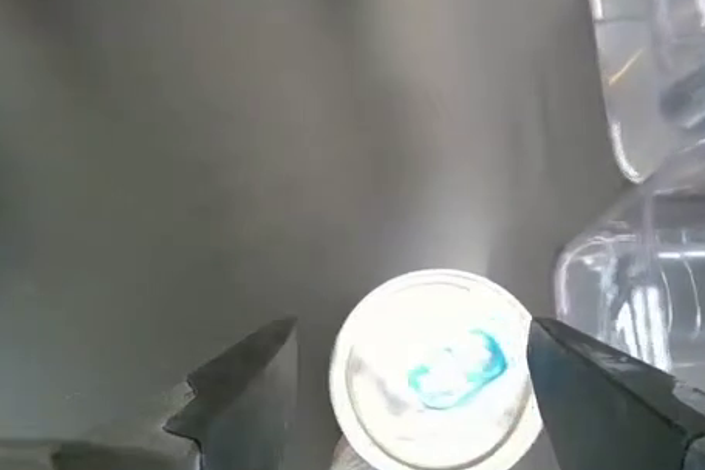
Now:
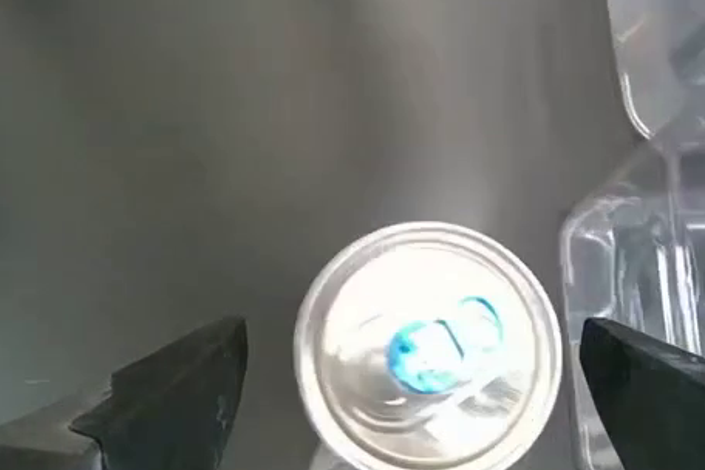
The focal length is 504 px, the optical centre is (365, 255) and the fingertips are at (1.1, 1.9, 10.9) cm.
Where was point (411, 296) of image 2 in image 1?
[425, 327]
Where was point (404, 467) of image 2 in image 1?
out of view
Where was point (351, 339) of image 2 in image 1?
[377, 363]
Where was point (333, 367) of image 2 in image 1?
[361, 384]
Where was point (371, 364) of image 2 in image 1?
[393, 384]
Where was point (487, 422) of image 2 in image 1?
[486, 433]
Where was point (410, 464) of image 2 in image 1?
[423, 467]
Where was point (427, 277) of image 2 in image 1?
[434, 315]
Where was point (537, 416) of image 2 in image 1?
[529, 428]
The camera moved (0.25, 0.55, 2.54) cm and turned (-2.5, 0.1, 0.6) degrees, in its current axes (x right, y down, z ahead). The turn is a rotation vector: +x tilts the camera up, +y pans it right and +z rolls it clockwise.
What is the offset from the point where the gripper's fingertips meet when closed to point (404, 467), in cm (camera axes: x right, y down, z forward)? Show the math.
Match in image 1: out of view, so can't triangulate
Depth ≈ 9.0 cm
Right of the camera = (x − centre x) × depth / focal length = (404 − 365) × 9.0 / 504 = 0.7 cm
Down from the camera = (y − centre y) × depth / focal length = (467 − 255) × 9.0 / 504 = 3.8 cm
From the fingertips = (right, down, depth) − fingertips = (0.7, 3.8, 9.0) − (1.1, 1.9, 10.9) = (-0.4, 1.9, -1.9) cm
Between the fingers? maybe
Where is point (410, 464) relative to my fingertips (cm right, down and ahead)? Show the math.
Match in image 1: (423, 467)
Lens distortion: small
Without the rotation = (423, 467) rotated by (2.5, -0.1, -0.6) degrees = (423, 441)
Shift in y = 441 − 464 = -23 px
Pixels from centre = 441 − 255 = 186 px
Depth = (focal length × move down − pixels from centre × move ahead) / shift = (504 × 0.55 − 186 × 2.54) / (-23) = (277.2 − 472.44) / (-23) = -195.24 / (-23) = 8.5 cm
Right of the camera = (x − centre x) × depth / focal length = (410 − 365) × 8.5 / 504 = 0.8 cm
Down from the camera = (y − centre y) × depth / focal length = (464 − 255) × 8.5 / 504 = 3.5 cm
From the fingertips = (right, down, depth) − fingertips = (0.8, 3.5, 8.5) − (1.1, 1.9, 10.9) = (-0.3, 1.6, -2.4) cm
Between the fingers? maybe
